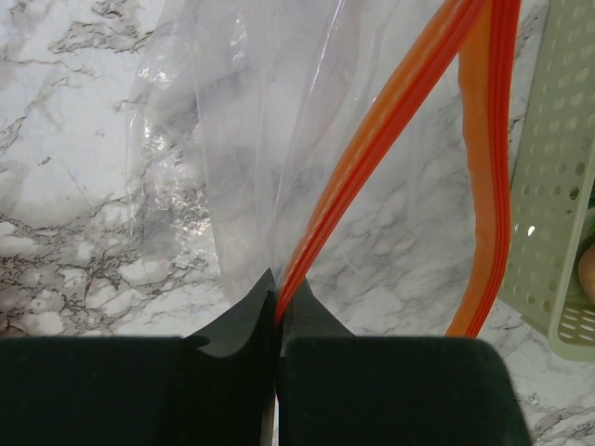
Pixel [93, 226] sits 28 centimeters from the camera.
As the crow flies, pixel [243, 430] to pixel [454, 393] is 4 centimeters.
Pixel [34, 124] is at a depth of 26 centimeters.
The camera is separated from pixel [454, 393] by 3 centimeters.
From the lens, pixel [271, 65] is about 27 centimeters away.
